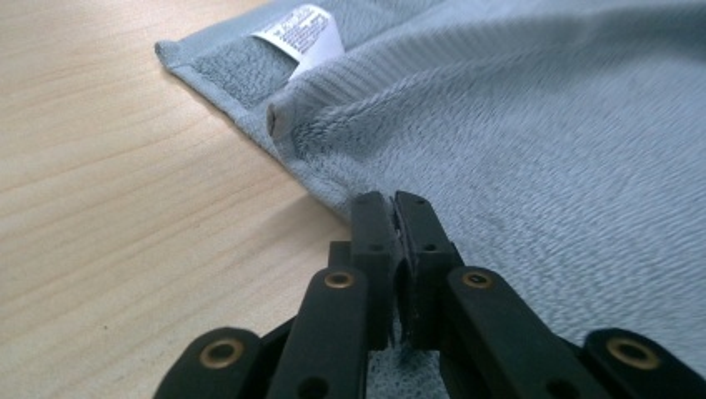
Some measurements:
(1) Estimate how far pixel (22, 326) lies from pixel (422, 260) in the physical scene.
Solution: 10.5 cm
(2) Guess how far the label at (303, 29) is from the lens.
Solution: Maybe 16.7 cm.
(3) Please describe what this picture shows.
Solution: The picture shows the black jaws of a gripper at a greyish-blue towel with a white label, which lies on a light wooden surface.
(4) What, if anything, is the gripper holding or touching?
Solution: A greyish-blue towel
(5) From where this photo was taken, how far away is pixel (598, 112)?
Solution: Roughly 17.9 cm.
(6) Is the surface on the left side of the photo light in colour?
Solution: Yes, it is.
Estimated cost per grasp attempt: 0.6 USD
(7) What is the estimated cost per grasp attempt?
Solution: 0.6 USD
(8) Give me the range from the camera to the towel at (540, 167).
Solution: The camera is 14.6 cm from the towel at (540, 167).
